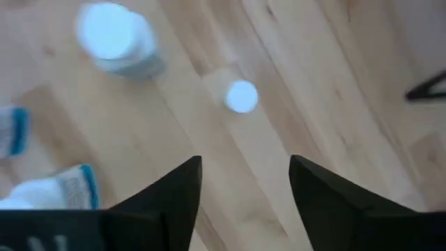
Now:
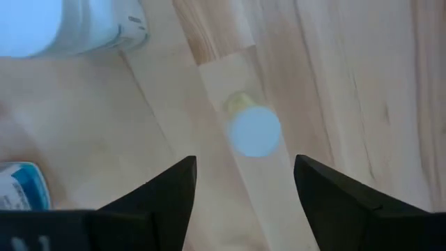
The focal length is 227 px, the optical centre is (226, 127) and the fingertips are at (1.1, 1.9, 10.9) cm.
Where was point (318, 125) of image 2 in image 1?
[291, 107]
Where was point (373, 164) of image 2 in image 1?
[342, 132]
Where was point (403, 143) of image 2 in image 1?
[358, 113]
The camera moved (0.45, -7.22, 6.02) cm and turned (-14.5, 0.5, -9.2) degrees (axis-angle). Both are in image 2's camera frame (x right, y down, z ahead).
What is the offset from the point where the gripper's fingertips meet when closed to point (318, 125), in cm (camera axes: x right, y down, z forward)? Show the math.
In image 1: (291, 107)
Lens distortion: small
With the camera's turn undone = (291, 107) rotated by (14.5, -0.5, 9.2) degrees = (299, 58)
Parallax in y = 58 - 125 = -67 px
Pixels from centre = 58 - 127 = -69 px
Depth = (focal length × move down - pixels from centre × move ahead) / parallax = (227 × (-7.22) - (-69) × 6.02) / (-67) = (-1638.94 - (-415.38)) / (-67) = -1223.56 / (-67) = 18.3 cm
Right of the camera = (x - centre x) × depth / focal length = (318 - 226) × 18.3 / 227 = 7.4 cm
Down from the camera = (y - centre y) × depth / focal length = (125 - 127) × 18.3 / 227 = -0.2 cm
From the fingertips = (right, down, depth) - fingertips = (7.4, -0.2, 18.3) - (1.1, 1.9, 10.9) = (6.3, -2.1, 7.4) cm
Would closing now pinch that exact spot? no
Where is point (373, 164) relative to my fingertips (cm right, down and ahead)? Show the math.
In image 1: (342, 132)
Lens distortion: small
With the camera's turn undone = (342, 132) rotated by (14.5, -0.5, 9.2) degrees = (344, 93)
Parallax in y = 93 - 164 = -71 px
Pixels from centre = 93 - 127 = -34 px
Depth = (focal length × move down - pixels from centre × move ahead) / parallax = (227 × (-7.22) - (-34) × 6.02) / (-71) = (-1638.94 - (-204.68)) / (-71) = -1434.26 / (-71) = 20.2 cm
Right of the camera ≈ 13.2 cm
Down from the camera ≈ 3.3 cm
From the fingertips = (right, down, depth) - fingertips = (13.2, 3.3, 20.2) - (1.1, 1.9, 10.9) = (12.1, 1.4, 9.3) cm
Would closing now pinch that exact spot? no
